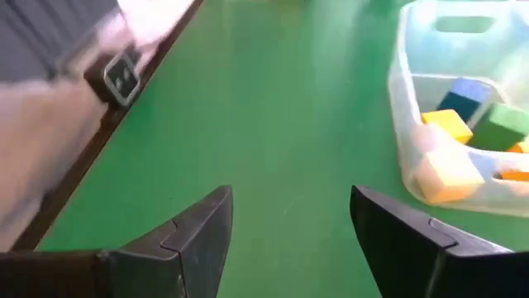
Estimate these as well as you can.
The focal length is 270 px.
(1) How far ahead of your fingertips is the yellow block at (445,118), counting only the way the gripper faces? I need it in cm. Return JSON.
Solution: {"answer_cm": 13.1}
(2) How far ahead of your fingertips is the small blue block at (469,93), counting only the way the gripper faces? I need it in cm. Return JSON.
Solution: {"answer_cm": 15.5}
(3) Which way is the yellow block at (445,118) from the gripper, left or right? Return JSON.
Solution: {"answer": "right"}
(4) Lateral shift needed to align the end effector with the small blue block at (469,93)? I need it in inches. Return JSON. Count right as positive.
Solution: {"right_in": 6.8}
